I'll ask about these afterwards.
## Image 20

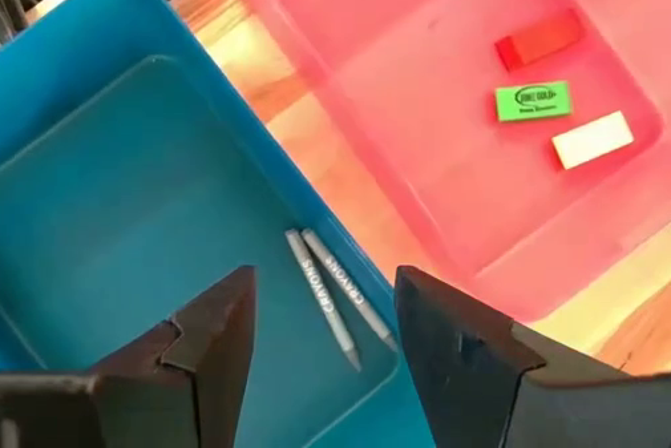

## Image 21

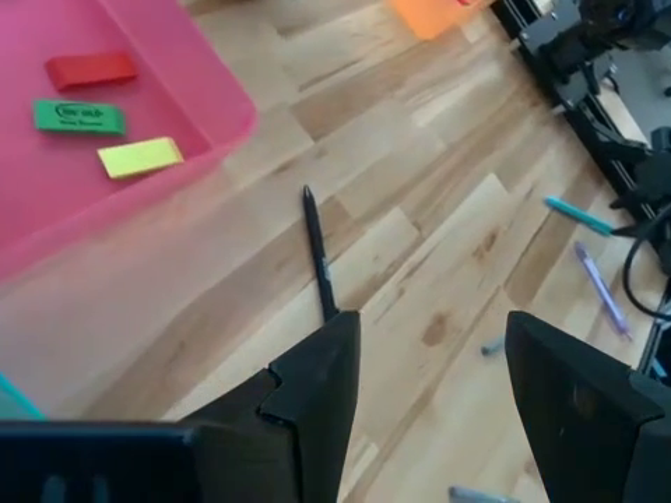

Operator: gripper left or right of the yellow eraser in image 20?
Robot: left
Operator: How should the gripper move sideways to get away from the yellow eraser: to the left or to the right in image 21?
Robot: right
